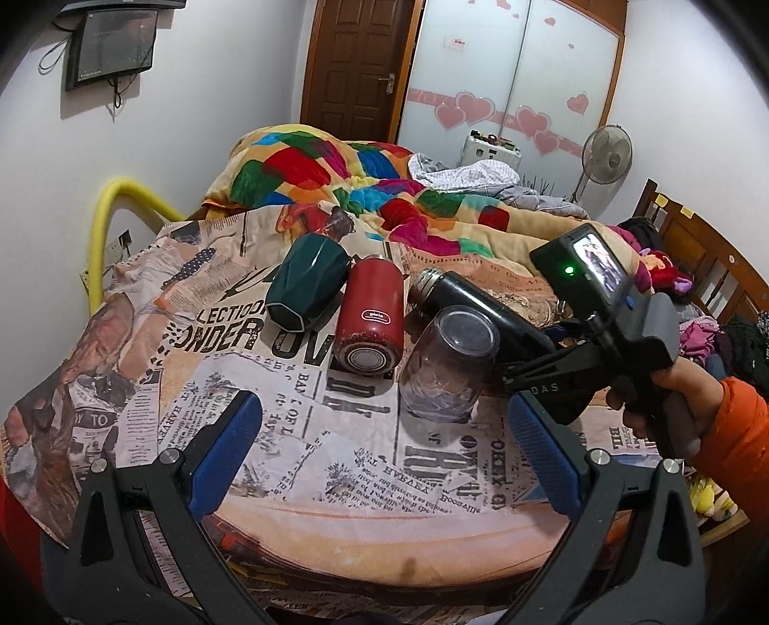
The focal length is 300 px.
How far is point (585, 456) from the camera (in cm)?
6.5
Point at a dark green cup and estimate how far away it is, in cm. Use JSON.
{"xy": [304, 288], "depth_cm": 26.7}
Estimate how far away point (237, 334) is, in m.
0.286
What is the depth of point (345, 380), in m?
0.261
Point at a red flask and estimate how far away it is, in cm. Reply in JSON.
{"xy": [367, 317], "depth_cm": 24.1}
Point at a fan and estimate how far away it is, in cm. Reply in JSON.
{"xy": [605, 154], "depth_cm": 121.1}
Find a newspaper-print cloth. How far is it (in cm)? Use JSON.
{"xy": [307, 432], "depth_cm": 21.8}
